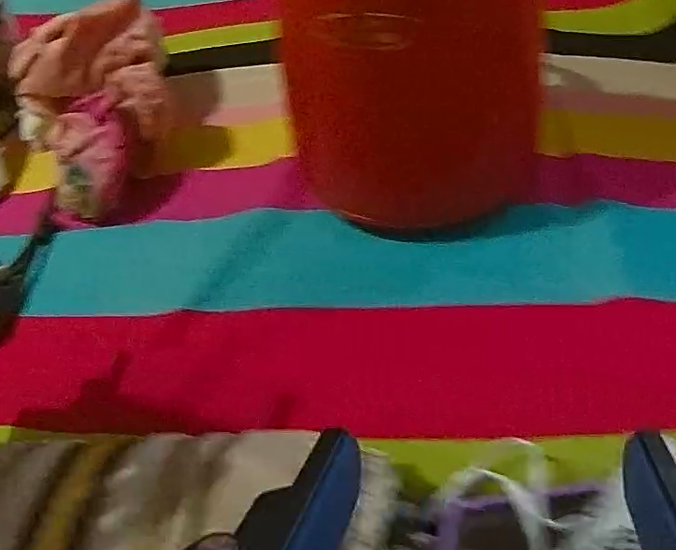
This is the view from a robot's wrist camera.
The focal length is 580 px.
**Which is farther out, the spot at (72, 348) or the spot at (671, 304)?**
The spot at (72, 348)

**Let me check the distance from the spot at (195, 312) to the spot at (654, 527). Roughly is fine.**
234 mm

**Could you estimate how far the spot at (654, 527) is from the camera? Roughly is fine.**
79 mm

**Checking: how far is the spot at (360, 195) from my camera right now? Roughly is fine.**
270 mm

